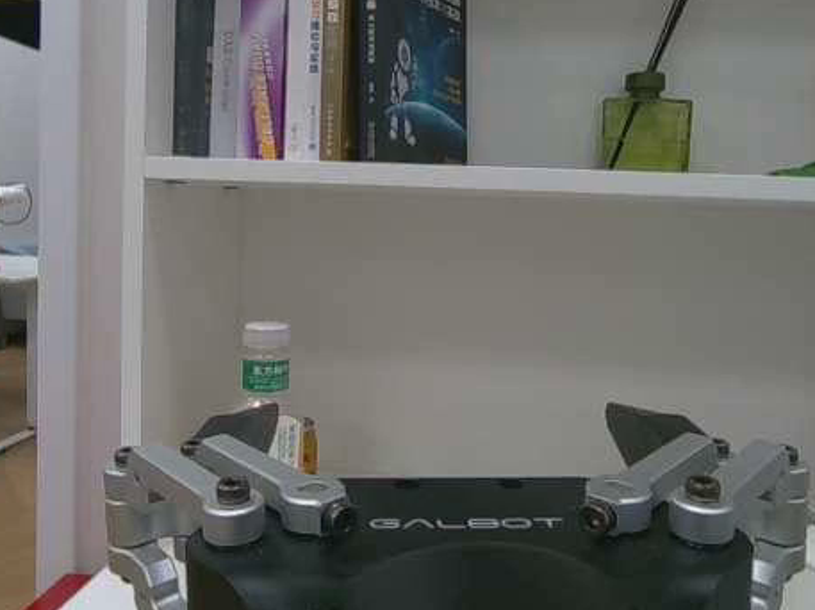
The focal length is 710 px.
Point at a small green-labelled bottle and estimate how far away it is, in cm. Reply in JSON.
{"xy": [657, 143], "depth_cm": 72.8}
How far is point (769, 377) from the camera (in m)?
0.76
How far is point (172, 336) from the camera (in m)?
0.65
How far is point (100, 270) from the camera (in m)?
0.86
